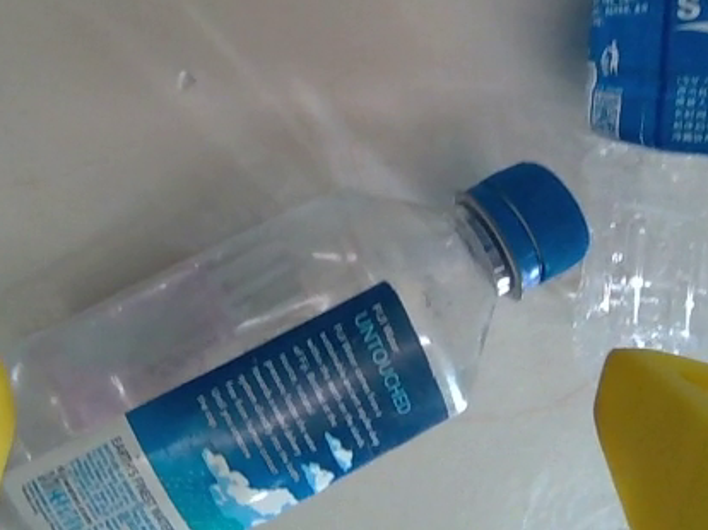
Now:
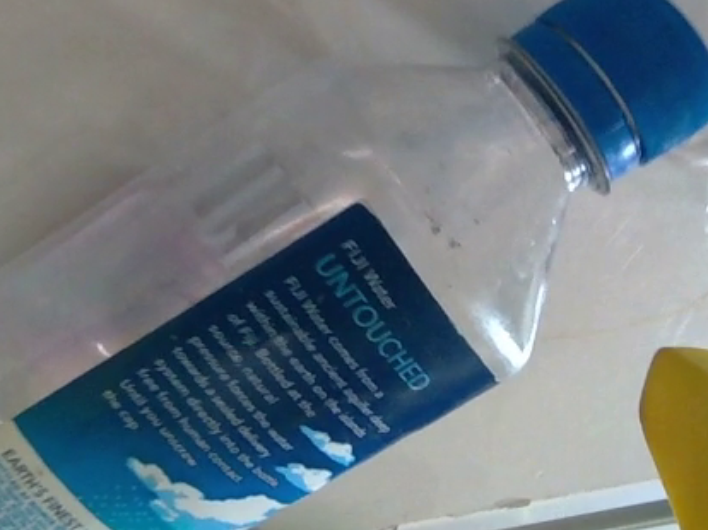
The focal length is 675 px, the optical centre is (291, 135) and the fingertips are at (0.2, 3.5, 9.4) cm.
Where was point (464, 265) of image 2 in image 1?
[441, 330]
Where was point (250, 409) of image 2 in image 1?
[295, 417]
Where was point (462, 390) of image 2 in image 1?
[428, 419]
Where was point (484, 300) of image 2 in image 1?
[449, 355]
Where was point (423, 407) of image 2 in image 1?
[402, 429]
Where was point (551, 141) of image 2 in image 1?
[490, 259]
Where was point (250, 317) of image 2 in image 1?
[307, 349]
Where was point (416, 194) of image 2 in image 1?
[417, 280]
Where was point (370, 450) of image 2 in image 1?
[362, 460]
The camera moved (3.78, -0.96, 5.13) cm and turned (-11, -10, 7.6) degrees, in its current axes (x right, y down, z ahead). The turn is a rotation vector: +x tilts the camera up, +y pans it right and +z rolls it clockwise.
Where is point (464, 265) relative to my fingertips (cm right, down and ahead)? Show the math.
Same point in image 1: (441, 330)
Lens distortion: small
Corrected for the turn = (441, 330) rotated by (11, 10, -7.6) degrees = (580, 173)
Parallax in x = 580 - 464 = 116 px
Pixels from centre = 580 - 291 = 289 px
Depth = (focal length · move right - pixels from centre · move ahead) / parallax = (675 · 3.78 - 289 · 5.13) / 116 = (2551.5 - 1482.57) / 116 = 1068.93 / 116 = 9.2 cm
Right of the camera = (x - centre x) · depth / focal length = (464 - 291) · 9.2 / 675 = 2.4 cm
Down from the camera = (y - centre y) · depth / focal length = (265 - 135) · 9.2 / 675 = 1.8 cm
From the fingertips = (right, down, depth) - fingertips = (2.4, 1.8, 9.2) - (0.2, 3.5, 9.4) = (2.2, -1.7, -0.2) cm
Between the fingers? maybe
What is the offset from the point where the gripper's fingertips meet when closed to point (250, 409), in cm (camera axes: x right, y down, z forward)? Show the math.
Same point in image 1: (295, 417)
Lens distortion: small
Corrected for the turn = (295, 417) rotated by (11, 10, -7.6) degrees = (438, 268)
Parallax in x = 438 - 250 = 188 px
Pixels from centre = 438 - 291 = 147 px
Depth = (focal length · move right - pixels from centre · move ahead) / parallax = (675 · 3.78 - 147 · 5.13) / 188 = (2551.5 - 754.11) / 188 = 1797.39 / 188 = 9.6 cm
Right of the camera = (x - centre x) · depth / focal length = (250 - 291) · 9.6 / 675 = -0.6 cm
Down from the camera = (y - centre y) · depth / focal length = (409 - 135) · 9.6 / 675 = 3.9 cm
From the fingertips = (right, down, depth) - fingertips = (-0.6, 3.9, 9.6) - (0.2, 3.5, 9.4) = (-0.8, 0.4, 0.2) cm
Between the fingers? yes
